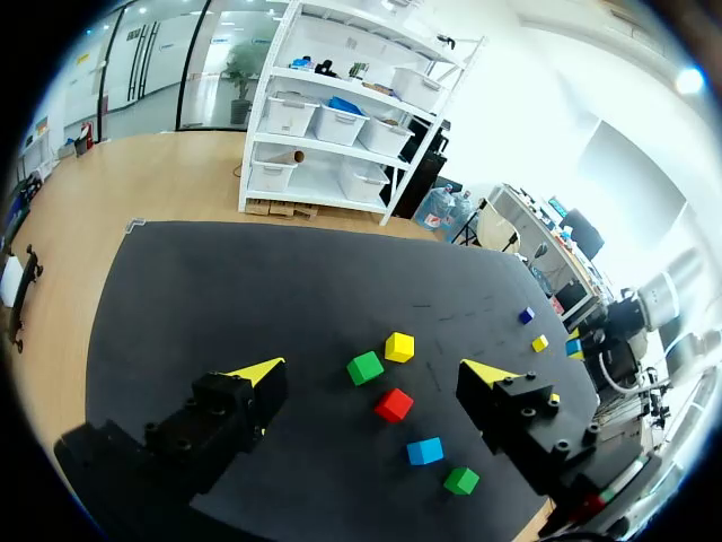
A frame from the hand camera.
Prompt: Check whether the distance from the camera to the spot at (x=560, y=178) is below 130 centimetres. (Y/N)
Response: N

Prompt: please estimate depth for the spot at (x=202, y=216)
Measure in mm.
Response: 1225 millimetres

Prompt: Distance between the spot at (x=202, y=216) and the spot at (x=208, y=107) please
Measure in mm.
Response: 1989 millimetres

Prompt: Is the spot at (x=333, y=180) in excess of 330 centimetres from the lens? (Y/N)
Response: N

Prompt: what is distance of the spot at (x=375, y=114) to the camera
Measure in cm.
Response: 154.3 centimetres

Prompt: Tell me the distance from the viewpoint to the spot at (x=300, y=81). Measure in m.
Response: 1.171 metres

